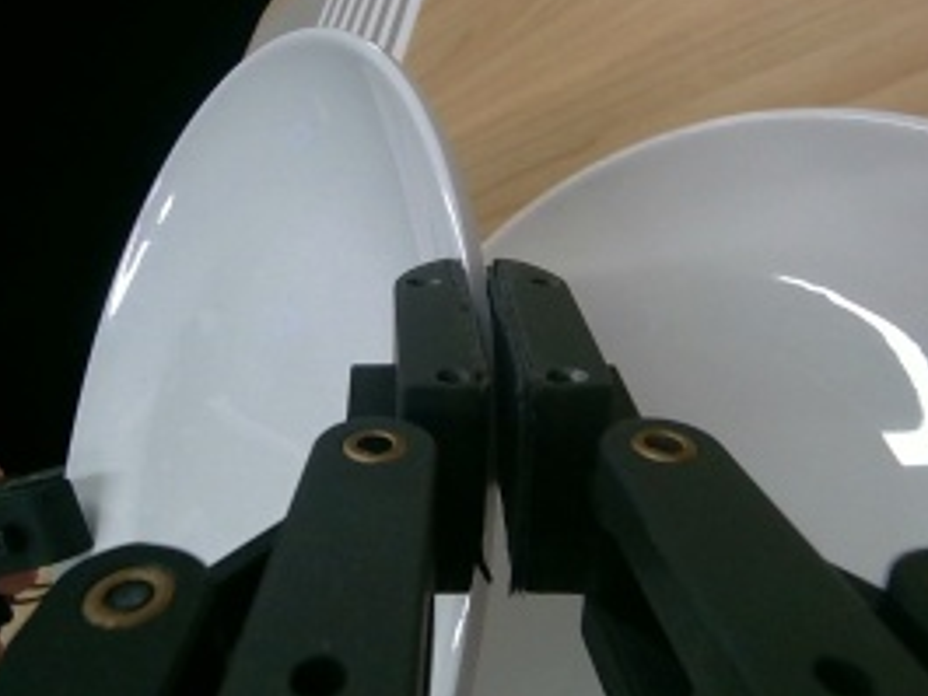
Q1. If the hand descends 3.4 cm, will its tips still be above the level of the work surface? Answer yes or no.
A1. Yes

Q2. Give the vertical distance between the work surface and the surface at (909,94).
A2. 0.0 cm

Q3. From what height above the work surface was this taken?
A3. 14.4 cm

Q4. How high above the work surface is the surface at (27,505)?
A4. 8.4 cm

